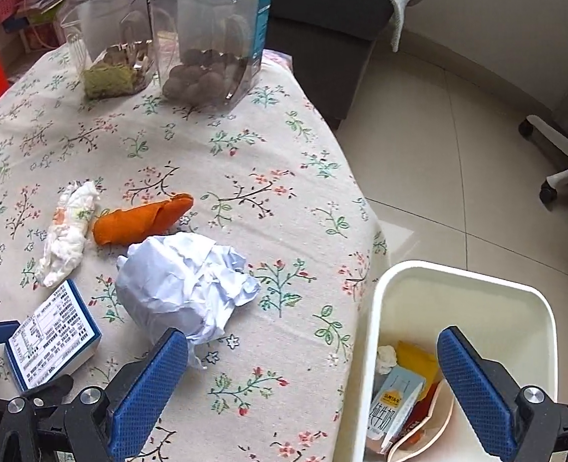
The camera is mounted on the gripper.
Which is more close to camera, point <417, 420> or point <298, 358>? point <298, 358>
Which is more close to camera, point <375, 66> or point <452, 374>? point <452, 374>
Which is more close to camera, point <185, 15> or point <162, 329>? point <162, 329>
